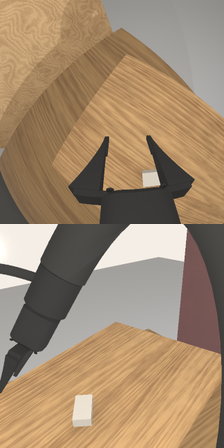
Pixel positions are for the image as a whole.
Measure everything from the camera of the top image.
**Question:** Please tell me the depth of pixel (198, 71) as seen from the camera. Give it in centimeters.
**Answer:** roughly 104.4 cm

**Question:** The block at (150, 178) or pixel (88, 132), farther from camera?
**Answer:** pixel (88, 132)

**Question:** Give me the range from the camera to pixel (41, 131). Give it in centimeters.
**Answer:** roughly 33.7 cm

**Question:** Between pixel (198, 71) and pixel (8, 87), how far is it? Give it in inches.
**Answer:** roughly 64.0 in

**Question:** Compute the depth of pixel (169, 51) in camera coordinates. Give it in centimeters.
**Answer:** roughly 116.9 cm

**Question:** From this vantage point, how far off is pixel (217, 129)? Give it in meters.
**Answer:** roughly 0.208 m

